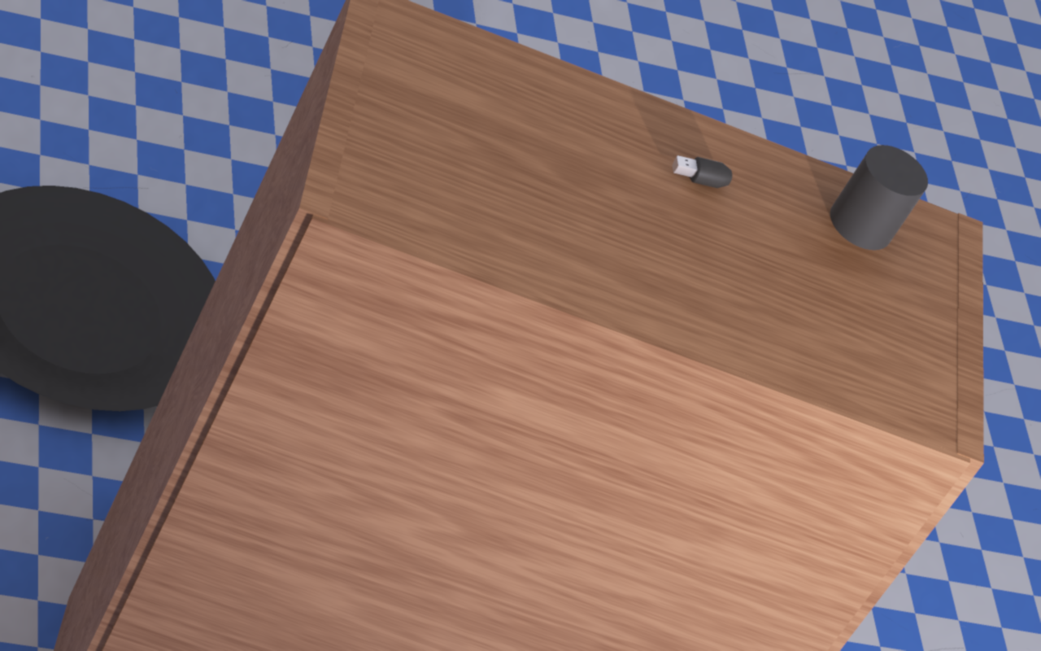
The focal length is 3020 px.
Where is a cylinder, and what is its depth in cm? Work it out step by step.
Pixel: (878, 197)
Edge pixels: (849, 241), (907, 154)
Apparent span = √((907 − 849)² + (241 − 154)²) = 105 px
Real span ≈ 5.9 cm
Distance from the camera = focal length × real span / apparent span = 3020 × 5.9 / 105 = 169.7 cm
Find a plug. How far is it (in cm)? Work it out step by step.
Pixel: (703, 171)
Edge pixels: (672, 164), (731, 178)
Apparent span = √((731 − 672)² + (178 − 164)²) = 61 px
Real span ≈ 3.5 cm
Distance from the camera = focal length × real span / apparent span = 3020 × 3.5 / 61 = 173.3 cm
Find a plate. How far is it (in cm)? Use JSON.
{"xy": [93, 298], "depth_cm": 231.5}
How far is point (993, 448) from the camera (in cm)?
260.8
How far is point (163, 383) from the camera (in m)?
2.270
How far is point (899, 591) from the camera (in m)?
2.446
